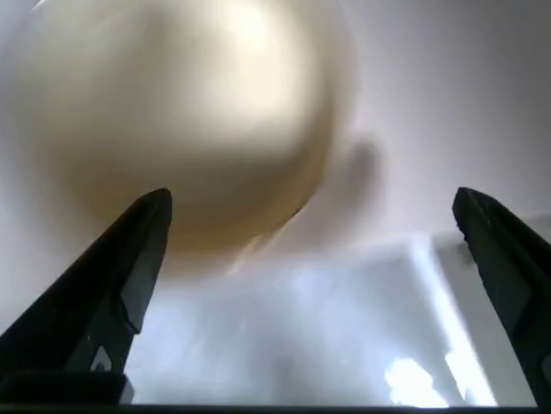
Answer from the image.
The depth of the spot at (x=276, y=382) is 57 centimeters.
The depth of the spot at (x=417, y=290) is 57 centimeters.
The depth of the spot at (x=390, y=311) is 57 centimeters.
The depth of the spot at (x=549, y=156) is 19 centimeters.
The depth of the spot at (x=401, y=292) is 57 centimeters.
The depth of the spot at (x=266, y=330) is 58 centimeters.
